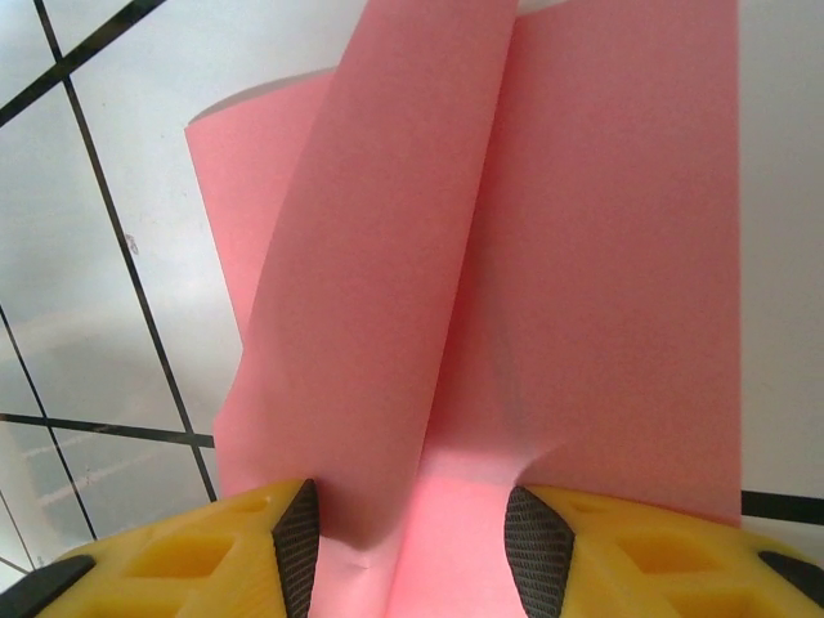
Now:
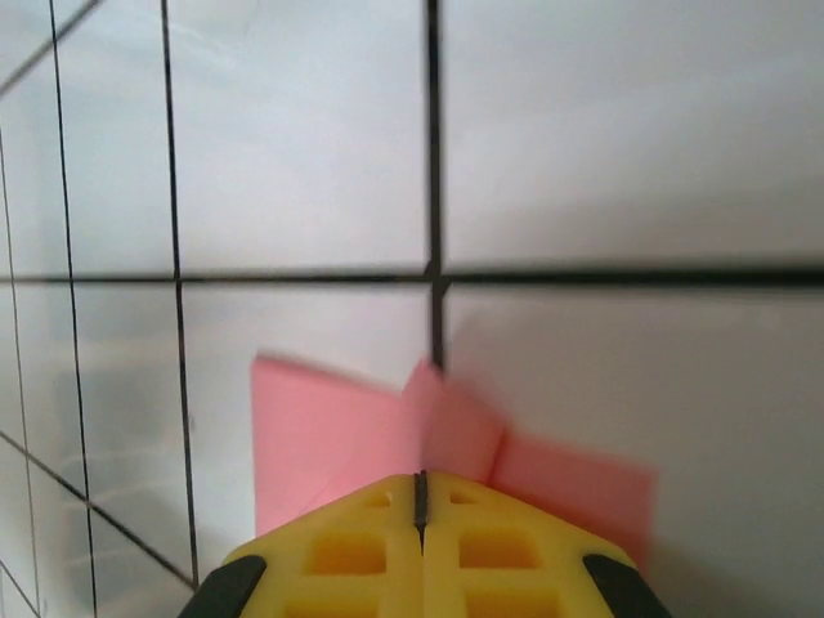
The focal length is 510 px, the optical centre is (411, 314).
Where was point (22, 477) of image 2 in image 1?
out of view
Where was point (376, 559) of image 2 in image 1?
on the gripper
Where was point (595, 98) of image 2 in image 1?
out of view
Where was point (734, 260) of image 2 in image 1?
out of view
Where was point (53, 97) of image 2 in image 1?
out of view
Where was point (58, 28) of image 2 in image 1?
out of view
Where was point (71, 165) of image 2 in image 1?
out of view
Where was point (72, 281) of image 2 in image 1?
out of view
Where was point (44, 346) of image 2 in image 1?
out of view
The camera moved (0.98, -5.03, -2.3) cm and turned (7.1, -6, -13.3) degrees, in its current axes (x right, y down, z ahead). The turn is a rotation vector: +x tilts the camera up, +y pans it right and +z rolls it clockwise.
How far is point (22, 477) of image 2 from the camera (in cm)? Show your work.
Match in image 1: out of view, so can't triangulate
Estimated depth: about 30.3 cm
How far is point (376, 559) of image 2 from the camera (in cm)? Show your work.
Match in image 1: it moves with the camera, so can't triangulate
Estimated depth: about 7.2 cm
